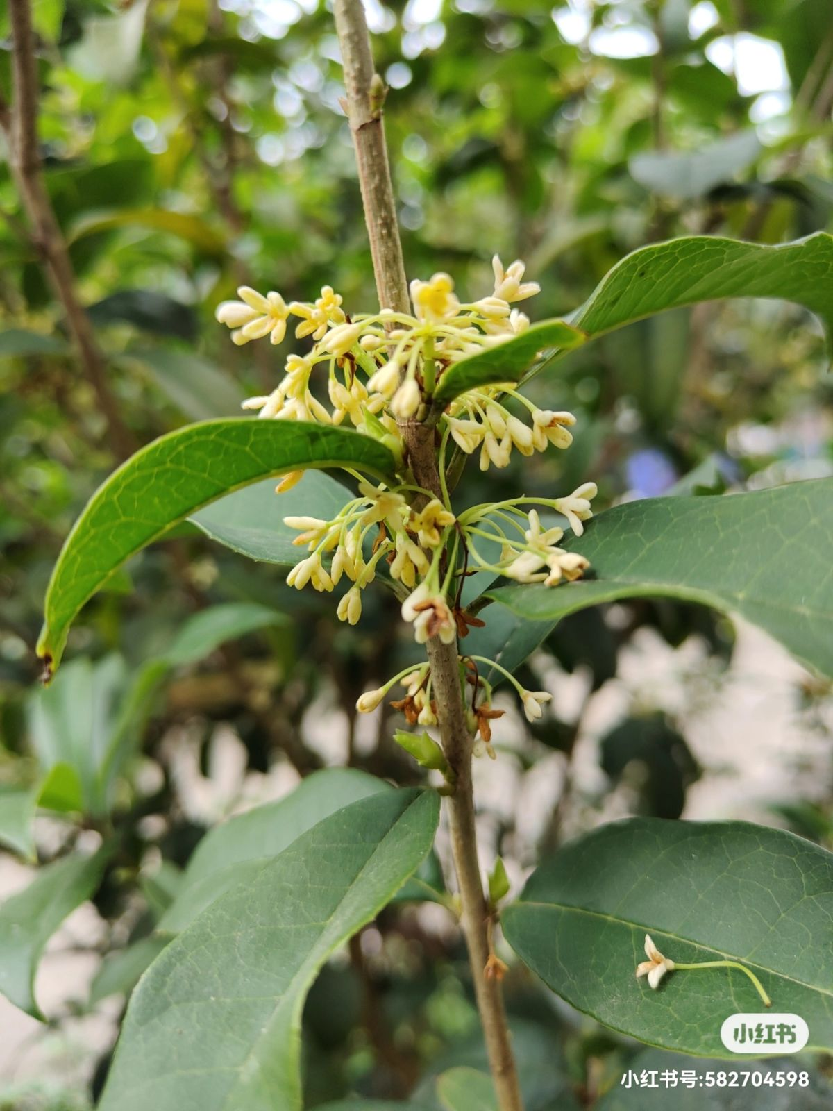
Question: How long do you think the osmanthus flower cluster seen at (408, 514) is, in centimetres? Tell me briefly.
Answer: Probably 7 centimetres.

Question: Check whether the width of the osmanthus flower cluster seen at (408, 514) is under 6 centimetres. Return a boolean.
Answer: true

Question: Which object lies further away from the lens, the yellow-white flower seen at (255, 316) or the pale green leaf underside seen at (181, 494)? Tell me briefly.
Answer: The yellow-white flower, I'd say.

